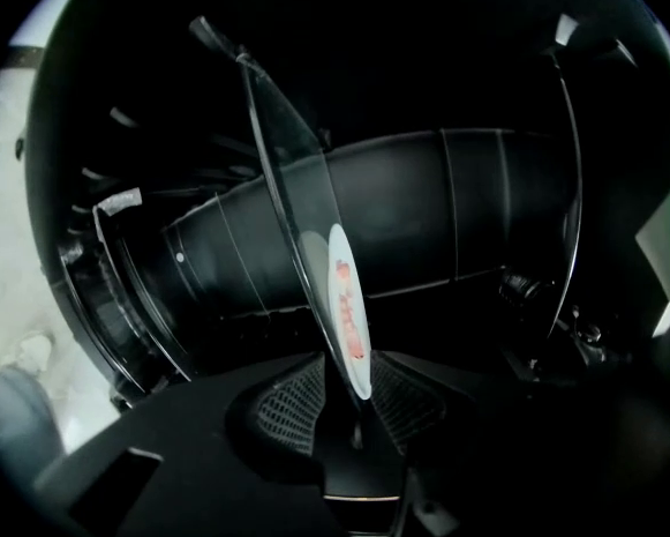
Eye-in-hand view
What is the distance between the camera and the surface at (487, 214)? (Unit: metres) Roughly 0.24 metres
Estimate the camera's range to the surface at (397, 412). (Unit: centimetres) Roughly 7 centimetres
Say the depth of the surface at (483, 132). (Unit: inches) Roughly 8 inches
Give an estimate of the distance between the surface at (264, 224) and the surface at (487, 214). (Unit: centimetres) Roughly 42 centimetres
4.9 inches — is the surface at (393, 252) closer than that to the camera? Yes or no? No
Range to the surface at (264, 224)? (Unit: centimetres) Roughly 32 centimetres
